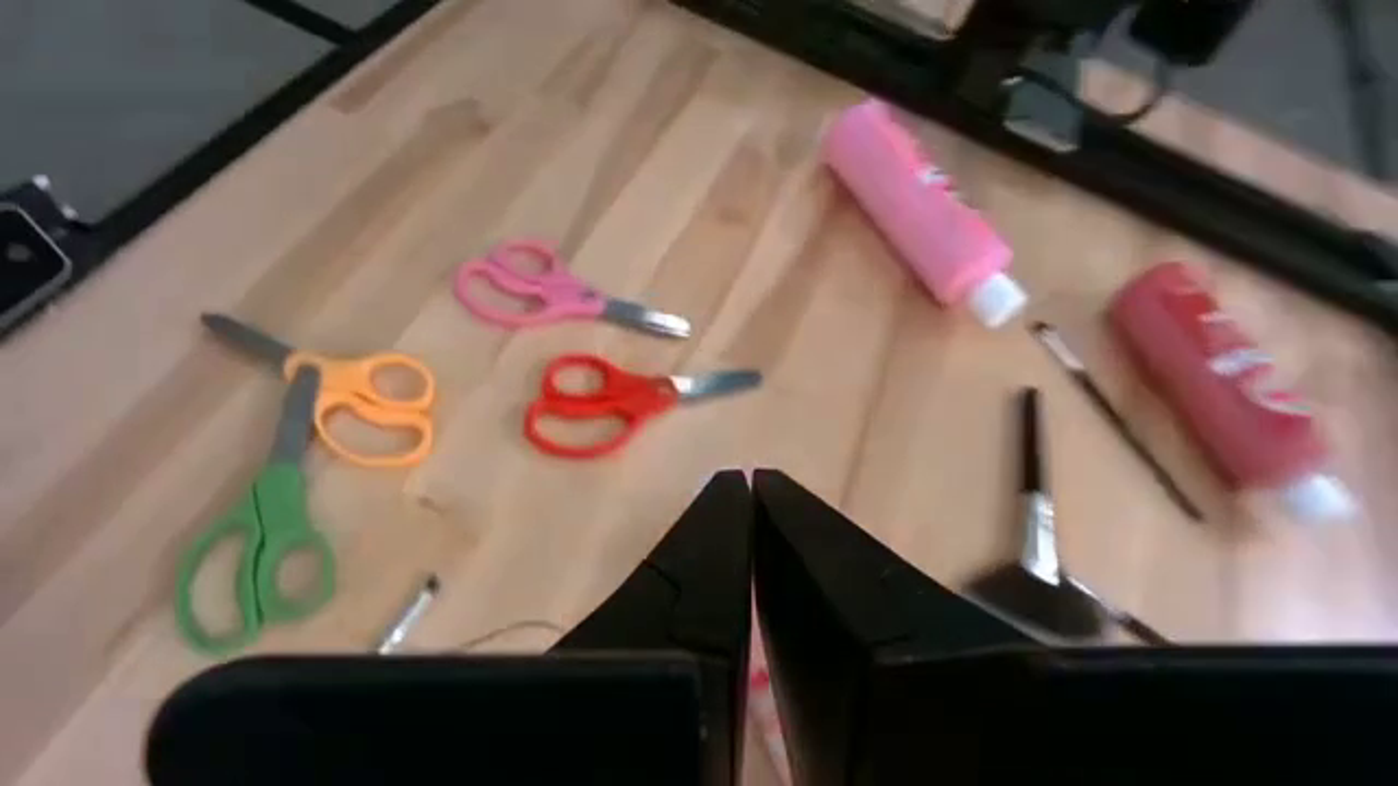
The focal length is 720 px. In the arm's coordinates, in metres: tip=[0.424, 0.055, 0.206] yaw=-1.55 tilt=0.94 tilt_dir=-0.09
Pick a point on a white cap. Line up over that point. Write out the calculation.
White cap: at (1318, 501)
Spot straight below the gripper: (641, 718)
Error right in the picture ≈ 0.352 m
Error up in the picture ≈ 0.111 m
Picture right, in the arm's axes = (cos(yaw), sin(yaw)) = (cos(-1.55), sin(-1.55)) = (0.021, -1.000)
Picture up, in the arm's axes = (-sin(yaw), cos(yaw)) = (1.000, 0.021)
Move = error right × picture right + error up × picture up = 0.352 × (0.021, -1.000) + 0.111 × (1.000, 0.021) = (0.118, -0.350) m
Goal = tip + move = (0.424, 0.055) + (0.118, -0.350) = (0.542, -0.295) m
Distance to move = √(0.118² + (-0.350)²) = 0.369 m
Lined up already (within 0.02 m)? 0.369 ≥ 0.02, so no
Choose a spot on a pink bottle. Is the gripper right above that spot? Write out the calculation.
Pink bottle: at (940, 232)
Spot straight below the gripper: (641, 718)
Error right in the picture ≈ 0.159 m
Error up in the picture ≈ 0.259 m
Picture right, in the arm's axes = (cos(yaw), sin(yaw)) = (cos(-1.55), sin(-1.55)) = (0.021, -1.000)
Picture up, in the arm's axes = (-sin(yaw), cos(yaw)) = (1.000, 0.021)
Move = error right × picture right + error up × picture up = 0.159 × (0.021, -1.000) + 0.259 × (1.000, 0.021) = (0.262, -0.154) m
Goal = tip + move = (0.424, 0.055) + (0.262, -0.154) = (0.686, -0.099) m
Distance to move = √(0.262² + (-0.154)²) = 0.304 m
Lined up (within 0.02 m)? 0.304 ≥ 0.02, so no
